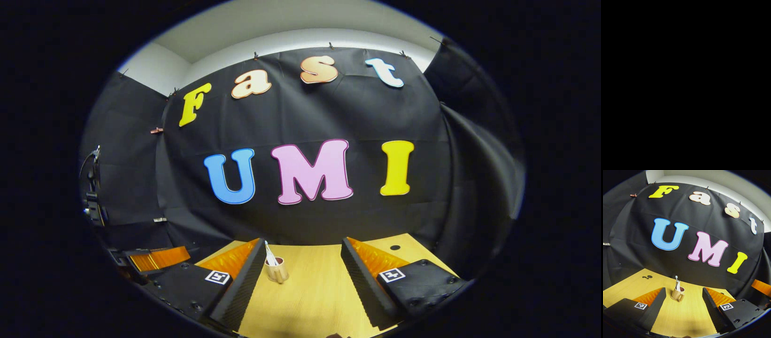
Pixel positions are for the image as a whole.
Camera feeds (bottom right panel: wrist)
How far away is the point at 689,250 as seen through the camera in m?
0.706

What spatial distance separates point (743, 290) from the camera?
0.705 metres

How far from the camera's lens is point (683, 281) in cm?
81.4

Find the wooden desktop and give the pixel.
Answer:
(685, 319)

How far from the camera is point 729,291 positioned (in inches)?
32.93

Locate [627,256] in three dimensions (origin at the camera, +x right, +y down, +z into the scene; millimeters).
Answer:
(-655, 22, 631)

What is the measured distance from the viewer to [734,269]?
763 mm

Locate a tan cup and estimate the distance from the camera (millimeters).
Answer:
[677,295], 460 millimeters

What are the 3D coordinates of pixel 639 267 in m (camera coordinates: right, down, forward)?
(-0.571, 0.186, 0.750)

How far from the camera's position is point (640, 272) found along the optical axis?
0.667m

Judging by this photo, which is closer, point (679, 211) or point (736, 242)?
point (679, 211)

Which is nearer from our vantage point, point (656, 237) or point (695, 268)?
point (656, 237)

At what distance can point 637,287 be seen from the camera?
423mm

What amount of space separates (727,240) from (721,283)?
0.596 metres

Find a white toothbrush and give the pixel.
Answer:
[677,281]

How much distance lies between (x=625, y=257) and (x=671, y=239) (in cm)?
57.4

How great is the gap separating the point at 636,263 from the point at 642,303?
2.776 feet

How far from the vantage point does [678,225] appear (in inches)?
25.37

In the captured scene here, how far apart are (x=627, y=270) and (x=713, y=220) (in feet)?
3.700
